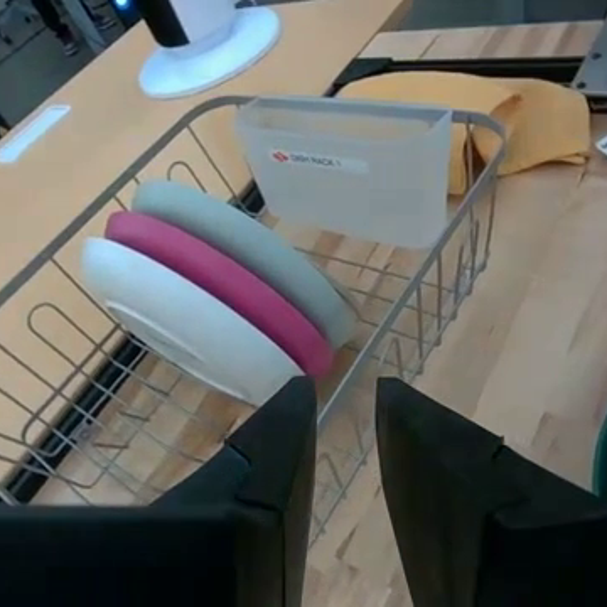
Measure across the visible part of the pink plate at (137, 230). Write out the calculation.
Real size ≈ 17.1 cm
Edges: (117, 212), (332, 359)
Size in the image = sqrt((332 - 117)^2 + (359 - 212)^2) = 260 px
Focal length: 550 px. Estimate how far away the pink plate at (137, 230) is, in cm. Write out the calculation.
Distance from the camera = focal length * real size / size in the image = 550 * 17.1 / 260 = 36.2 cm
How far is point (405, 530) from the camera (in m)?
0.085
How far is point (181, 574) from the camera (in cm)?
3.6
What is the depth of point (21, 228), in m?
0.845
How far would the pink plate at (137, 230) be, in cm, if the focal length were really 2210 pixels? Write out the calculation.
Distance from the camera = focal length * real size / size in the image = 2210 * 17.1 / 260 = 145.3 cm
